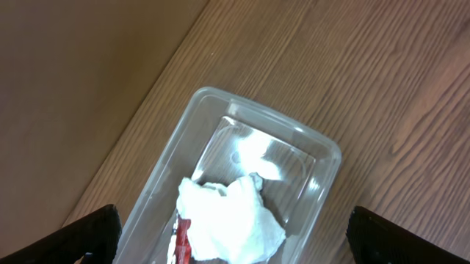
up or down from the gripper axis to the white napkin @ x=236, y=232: down
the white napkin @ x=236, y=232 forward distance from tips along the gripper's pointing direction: 15.8 centimeters
